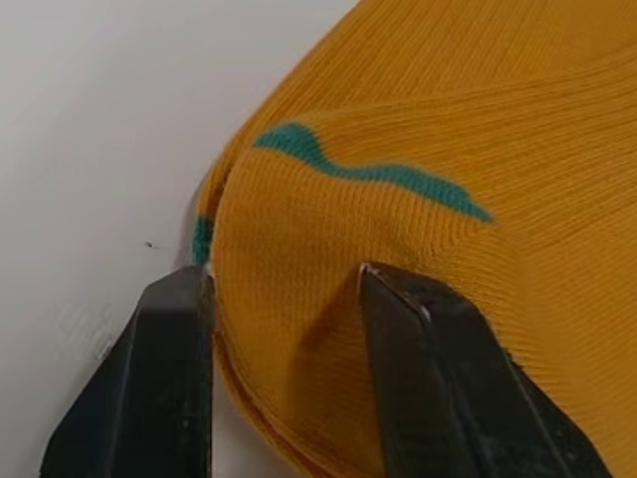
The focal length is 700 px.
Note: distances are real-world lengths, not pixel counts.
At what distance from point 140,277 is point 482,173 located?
0.207ft

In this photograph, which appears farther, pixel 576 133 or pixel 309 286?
pixel 576 133

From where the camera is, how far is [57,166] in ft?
0.389

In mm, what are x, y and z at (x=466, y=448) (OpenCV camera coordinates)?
(13, 19, 66)

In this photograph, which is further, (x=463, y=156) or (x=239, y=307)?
(x=463, y=156)

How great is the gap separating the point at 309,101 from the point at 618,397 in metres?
0.071

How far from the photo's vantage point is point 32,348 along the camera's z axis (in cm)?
10.3

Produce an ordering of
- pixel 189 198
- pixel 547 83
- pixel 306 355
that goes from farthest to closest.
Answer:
pixel 547 83
pixel 189 198
pixel 306 355

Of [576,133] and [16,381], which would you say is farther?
[576,133]

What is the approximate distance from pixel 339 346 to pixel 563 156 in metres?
0.065

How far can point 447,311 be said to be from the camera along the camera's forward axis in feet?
0.264

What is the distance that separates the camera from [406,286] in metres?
0.088

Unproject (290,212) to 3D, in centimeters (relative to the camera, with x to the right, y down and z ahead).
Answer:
(-0.4, -0.4, 10.4)

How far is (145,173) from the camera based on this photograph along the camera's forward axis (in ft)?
0.401

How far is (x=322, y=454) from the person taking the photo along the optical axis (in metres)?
0.097

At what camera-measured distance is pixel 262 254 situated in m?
0.103

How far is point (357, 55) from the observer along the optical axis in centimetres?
13.9

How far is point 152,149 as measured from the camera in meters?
0.125

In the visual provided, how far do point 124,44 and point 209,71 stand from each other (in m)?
0.018

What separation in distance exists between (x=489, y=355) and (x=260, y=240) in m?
0.040

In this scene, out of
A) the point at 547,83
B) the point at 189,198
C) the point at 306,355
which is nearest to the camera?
the point at 306,355

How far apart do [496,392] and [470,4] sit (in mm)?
110

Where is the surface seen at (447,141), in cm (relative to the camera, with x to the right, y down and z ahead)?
(2.3, -1.8, 13.0)
